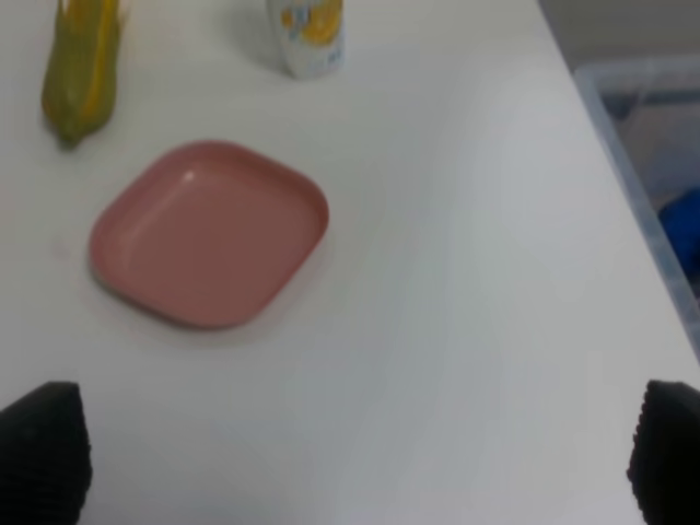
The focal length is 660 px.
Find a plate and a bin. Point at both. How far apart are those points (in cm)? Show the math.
Plate: at (209, 247), depth ~ 44.5 cm
Bin: at (645, 143), depth ~ 63.3 cm
Offset across the image ~ 39.1 cm
Depth offset = 63.3 - 44.5 = 18.8 cm
Straight-line distance = sqrt(offset across the image**2 + depth offset**2) = sqrt(39.1**2 + 18.8**2) = 43.4 cm
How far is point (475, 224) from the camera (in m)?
0.455
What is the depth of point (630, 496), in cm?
35.5
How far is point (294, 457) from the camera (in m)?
0.368
